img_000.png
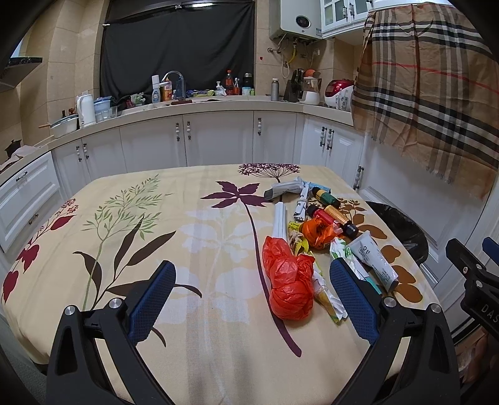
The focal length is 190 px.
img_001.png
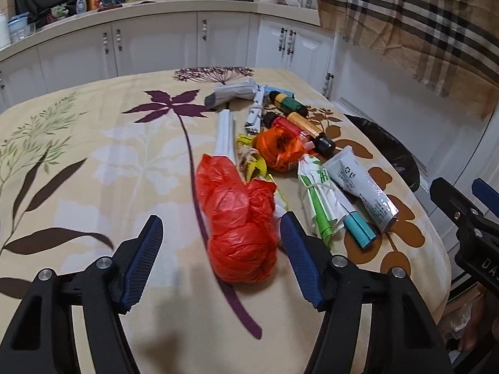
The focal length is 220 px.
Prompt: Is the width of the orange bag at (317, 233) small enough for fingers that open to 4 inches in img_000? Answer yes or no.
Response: yes

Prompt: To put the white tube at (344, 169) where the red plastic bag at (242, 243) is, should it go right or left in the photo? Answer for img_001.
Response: left

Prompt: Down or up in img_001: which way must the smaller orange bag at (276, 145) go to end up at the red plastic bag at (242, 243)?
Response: down

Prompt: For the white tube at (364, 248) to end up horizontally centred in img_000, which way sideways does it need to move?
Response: left

